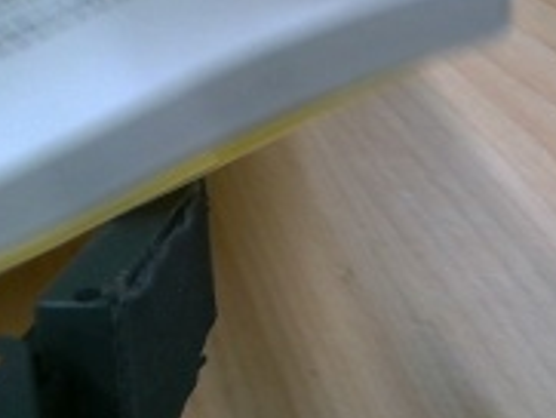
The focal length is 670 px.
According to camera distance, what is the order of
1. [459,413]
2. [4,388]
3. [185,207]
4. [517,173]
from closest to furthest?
[4,388] < [185,207] < [459,413] < [517,173]

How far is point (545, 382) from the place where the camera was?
0.127 meters

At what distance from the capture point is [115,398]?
6.8 centimetres

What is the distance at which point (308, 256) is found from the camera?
0.145 m

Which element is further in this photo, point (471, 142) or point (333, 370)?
point (471, 142)

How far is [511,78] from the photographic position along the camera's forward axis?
170 millimetres

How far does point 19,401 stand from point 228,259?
0.086 meters

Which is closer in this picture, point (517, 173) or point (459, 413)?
point (459, 413)

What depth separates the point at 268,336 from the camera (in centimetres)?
13.6

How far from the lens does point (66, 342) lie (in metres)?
0.068

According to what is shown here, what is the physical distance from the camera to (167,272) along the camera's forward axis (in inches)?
3.09

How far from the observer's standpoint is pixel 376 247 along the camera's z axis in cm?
14.5

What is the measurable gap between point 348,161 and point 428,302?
1.56 inches

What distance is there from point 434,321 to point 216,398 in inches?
1.78

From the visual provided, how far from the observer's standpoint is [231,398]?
13.0 cm

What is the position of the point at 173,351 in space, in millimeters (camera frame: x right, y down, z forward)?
(-12, 16, 80)

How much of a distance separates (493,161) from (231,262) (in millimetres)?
66

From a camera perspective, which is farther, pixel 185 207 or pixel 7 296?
pixel 7 296

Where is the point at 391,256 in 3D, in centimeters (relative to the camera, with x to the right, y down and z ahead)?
(2.5, 1.0, 14.4)

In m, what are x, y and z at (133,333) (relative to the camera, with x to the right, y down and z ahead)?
(-0.014, 0.012, 0.070)

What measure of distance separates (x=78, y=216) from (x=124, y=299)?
38 mm

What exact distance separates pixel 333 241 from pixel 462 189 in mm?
33

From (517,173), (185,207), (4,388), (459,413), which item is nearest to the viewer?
(4,388)
